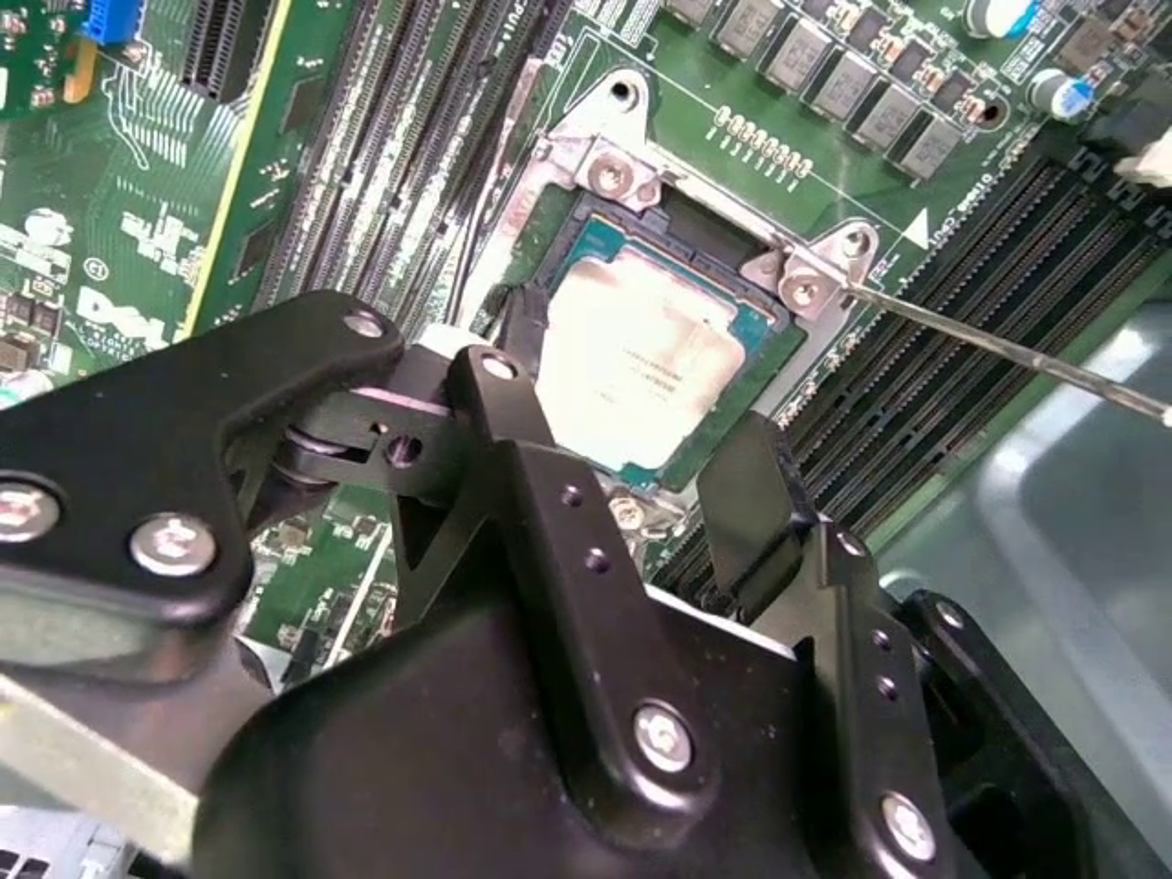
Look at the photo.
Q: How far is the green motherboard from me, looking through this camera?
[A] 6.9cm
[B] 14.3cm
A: [B]
